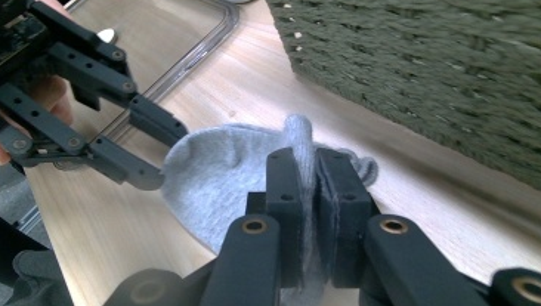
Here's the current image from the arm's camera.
In this image, the depth of the spot at <420, 141> is roughly 17 centimeters.
The distance between the camera and the desk near <442, 200> comes out to 15 centimeters.
The grey sock near <222, 178> has a depth from the camera of 18 centimeters.
The estimated distance from the grey sock near <222, 178> to the spot at <19, 221> is 140 centimeters.
The vector from the green woven basket near <442, 59> to the desk near <442, 200> has a length of 6 centimeters.
Judging by eye, the green woven basket near <442, 59> is 12 centimeters from the camera.
The estimated depth of the spot at <392, 56> from the camera is 14 centimeters.
The difference in camera distance, the spot at <19, 221> minus the spot at <327, 179>, is 113 centimeters.
